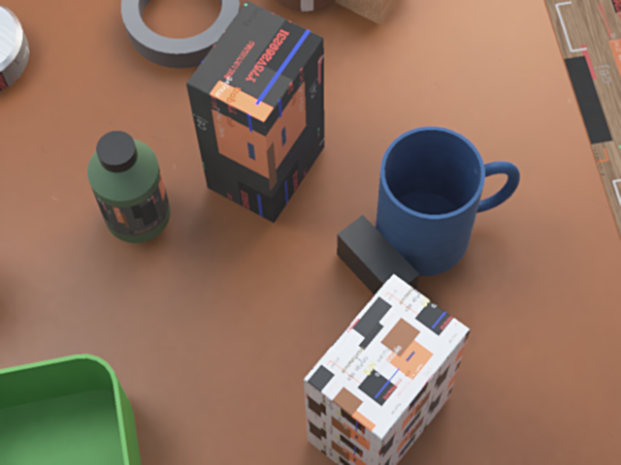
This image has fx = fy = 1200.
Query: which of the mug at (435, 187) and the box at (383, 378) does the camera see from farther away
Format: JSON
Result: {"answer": "mug"}
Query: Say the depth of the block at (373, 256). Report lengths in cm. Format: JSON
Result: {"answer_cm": 95.7}
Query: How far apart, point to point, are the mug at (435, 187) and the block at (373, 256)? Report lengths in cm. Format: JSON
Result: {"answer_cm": 9.6}
